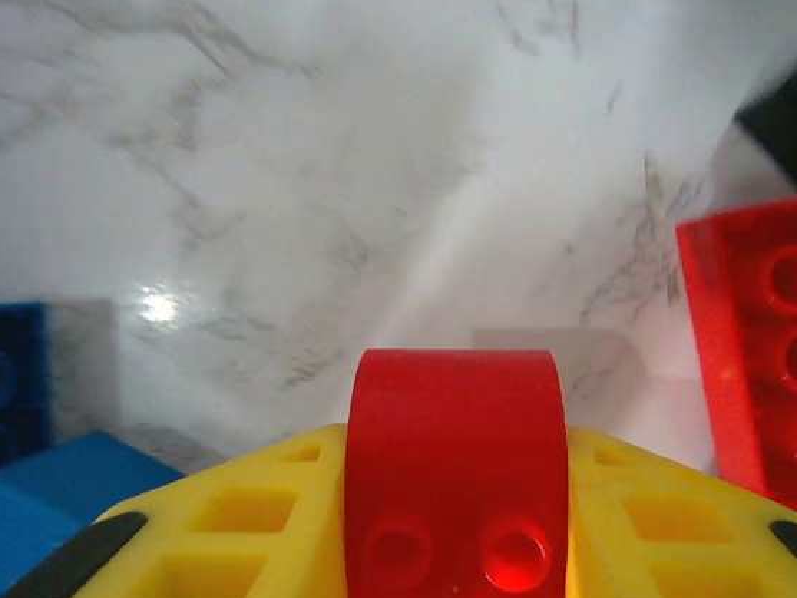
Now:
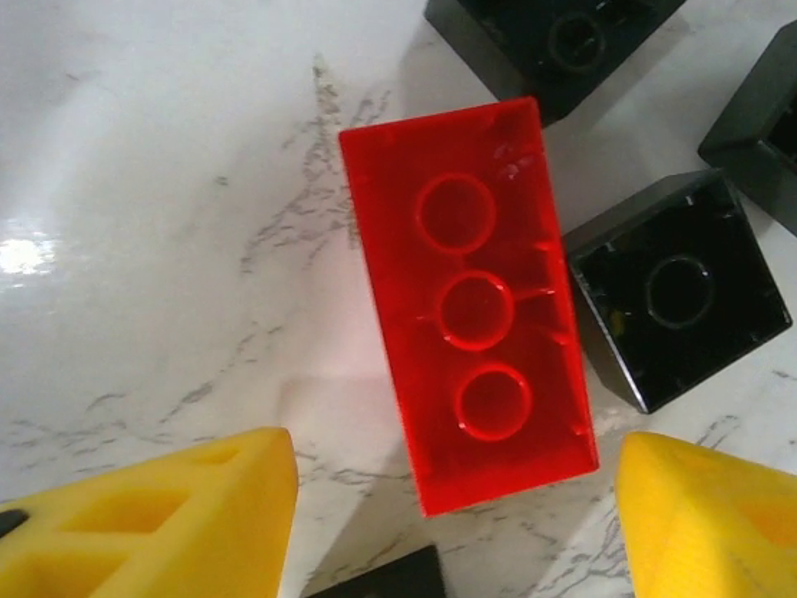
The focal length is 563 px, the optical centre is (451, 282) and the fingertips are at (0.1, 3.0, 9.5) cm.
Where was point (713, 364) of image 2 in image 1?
out of view
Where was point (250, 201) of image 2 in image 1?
[591, 266]
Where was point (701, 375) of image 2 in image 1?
out of view
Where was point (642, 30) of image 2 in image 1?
out of view
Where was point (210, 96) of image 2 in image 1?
[564, 183]
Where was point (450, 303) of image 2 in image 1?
[791, 352]
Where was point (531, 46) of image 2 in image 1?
out of view
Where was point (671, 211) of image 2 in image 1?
out of view
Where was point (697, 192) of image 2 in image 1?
out of view
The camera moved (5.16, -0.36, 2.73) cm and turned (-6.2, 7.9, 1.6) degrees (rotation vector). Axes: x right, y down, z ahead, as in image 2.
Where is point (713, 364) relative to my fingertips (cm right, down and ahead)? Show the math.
Same point in image 1: out of view, so can't triangulate
Depth ≈ 9.8 cm
Right of the camera = (x - centre x) · depth / focal length = (713 - 451) · 9.8 / 563 = 4.6 cm
Down from the camera = (y - centre y) · depth / focal length = (364 - 282) · 9.8 / 563 = 1.4 cm
Offset = (right, down, depth) - fingertips = (4.6, 1.4, 9.8) - (0.1, 3.0, 9.5) = (4.5, -1.6, 0.3) cm
Is that point where the fingertips would close? maybe
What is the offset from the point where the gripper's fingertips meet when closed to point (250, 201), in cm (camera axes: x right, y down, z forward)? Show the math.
Same point in image 1: (591, 266)
Lens distortion: small
With the camera's turn undone = (591, 266) rotated by (6.2, -7.9, -1.6) degrees = (510, 203)
Parallax in x = 510 - 250 = 260 px
Pixels from centre = 510 - 451 = 59 px
Depth = (focal length · move right - pixels from centre · move ahead) / parallax = (563 · 5.16 - 59 · 2.73) / 260 = (2905.08 - 161.07) / 260 = 2744.01 / 260 = 10.6 cm
Right of the camera = (x - centre x) · depth / focal length = (250 - 451) · 10.6 / 563 = -3.8 cm
Down from the camera = (y - centre y) · depth / focal length = (201 - 282) · 10.6 / 563 = -1.5 cm
Offset = (right, down, depth) - fingertips = (-3.8, -1.5, 10.6) - (0.1, 3.0, 9.5) = (-3.9, -4.5, 1.1) cm
Is that point where the fingertips would close? no
